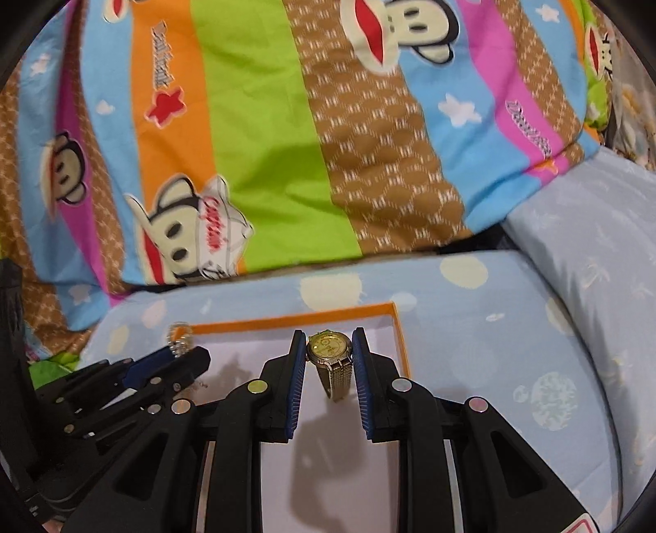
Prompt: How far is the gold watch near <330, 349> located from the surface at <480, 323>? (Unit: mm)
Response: They're about 148 mm apart.

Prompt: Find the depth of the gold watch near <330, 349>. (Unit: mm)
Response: Its depth is about 117 mm.

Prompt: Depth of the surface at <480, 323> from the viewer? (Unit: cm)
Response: I'd say 18.8 cm.

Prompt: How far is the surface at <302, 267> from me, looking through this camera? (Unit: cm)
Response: The surface at <302, 267> sits about 31.8 cm away.

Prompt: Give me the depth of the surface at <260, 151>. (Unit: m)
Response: 0.291 m.

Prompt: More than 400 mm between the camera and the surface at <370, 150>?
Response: no

